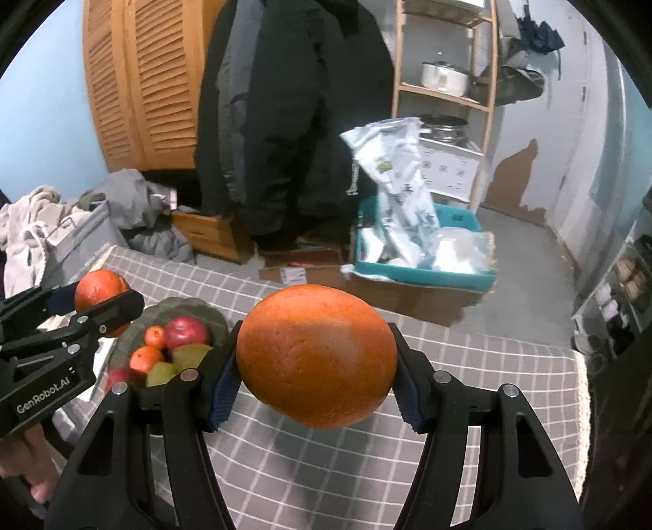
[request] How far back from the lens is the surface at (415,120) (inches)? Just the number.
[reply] 19.7
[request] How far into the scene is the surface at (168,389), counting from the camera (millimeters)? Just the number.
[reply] 61
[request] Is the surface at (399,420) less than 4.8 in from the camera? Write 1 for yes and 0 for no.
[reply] 0
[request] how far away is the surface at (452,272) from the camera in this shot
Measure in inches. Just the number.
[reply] 20.5
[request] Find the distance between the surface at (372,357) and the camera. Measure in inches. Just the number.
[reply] 3.0
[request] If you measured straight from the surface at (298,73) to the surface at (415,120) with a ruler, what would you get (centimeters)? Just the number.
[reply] 29.5
